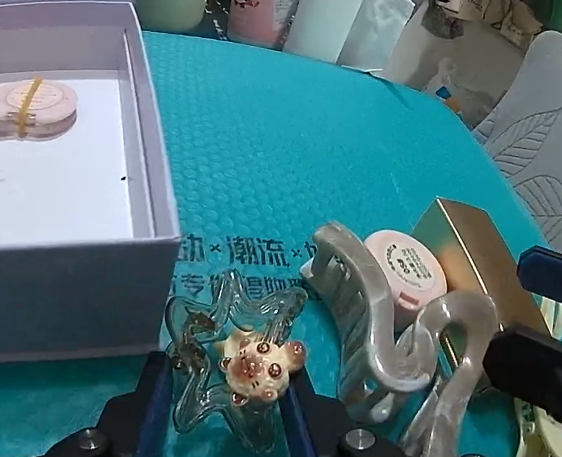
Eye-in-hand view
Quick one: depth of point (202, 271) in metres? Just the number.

0.163

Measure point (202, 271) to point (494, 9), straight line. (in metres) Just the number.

2.361

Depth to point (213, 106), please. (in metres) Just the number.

0.260

